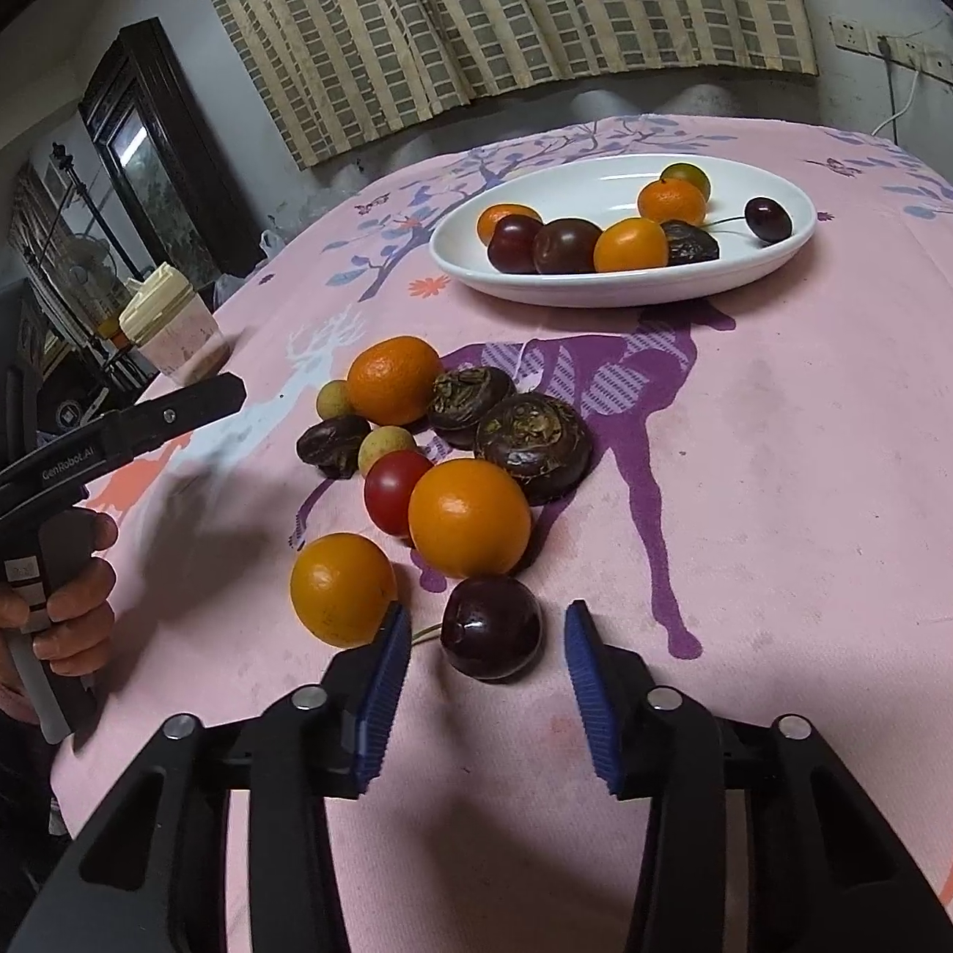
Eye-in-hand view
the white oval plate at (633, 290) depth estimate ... 172mm.
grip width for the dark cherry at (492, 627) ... 27mm.
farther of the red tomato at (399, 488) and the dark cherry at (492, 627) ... The red tomato.
